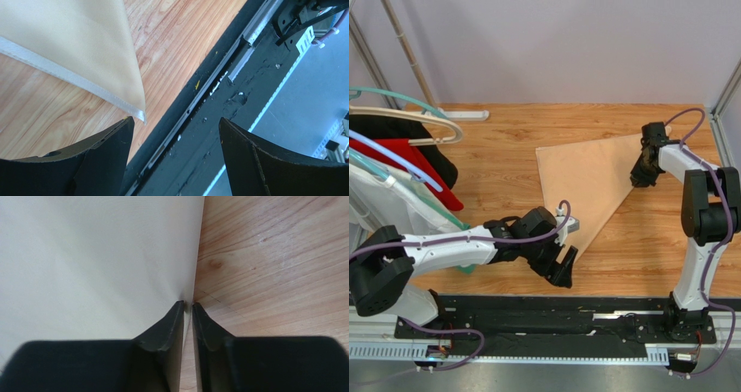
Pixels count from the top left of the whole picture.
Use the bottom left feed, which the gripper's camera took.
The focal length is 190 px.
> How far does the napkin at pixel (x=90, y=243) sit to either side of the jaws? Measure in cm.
Left 7.2 centimetres
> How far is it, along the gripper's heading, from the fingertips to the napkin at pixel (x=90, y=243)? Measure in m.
0.030 metres
